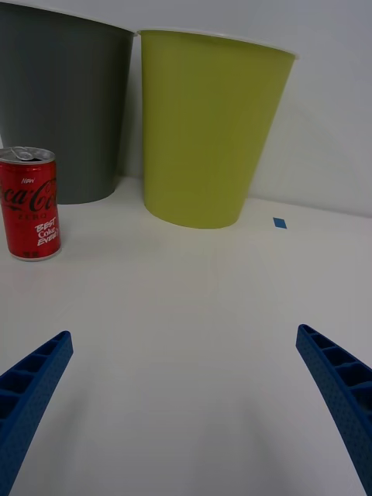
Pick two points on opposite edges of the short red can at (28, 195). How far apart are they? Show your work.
True span ≈ 11.1 cm
Opposite edges: (25, 147), (33, 259)
Span in pixels = √((33 − 25)² + (259 − 147)²) = 112 px
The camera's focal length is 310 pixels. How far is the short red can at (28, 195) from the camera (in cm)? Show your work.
Depth = focal length × true span ÷ span in pixels = 310 × 11.1 ÷ 112 = 30.7 cm
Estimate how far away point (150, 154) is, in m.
0.412
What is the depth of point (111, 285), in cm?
29.9
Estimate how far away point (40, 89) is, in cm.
35.0
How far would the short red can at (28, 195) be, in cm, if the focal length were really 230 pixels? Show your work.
Depth = focal length × true span ÷ span in pixels = 230 × 11.1 ÷ 112 = 22.8 cm
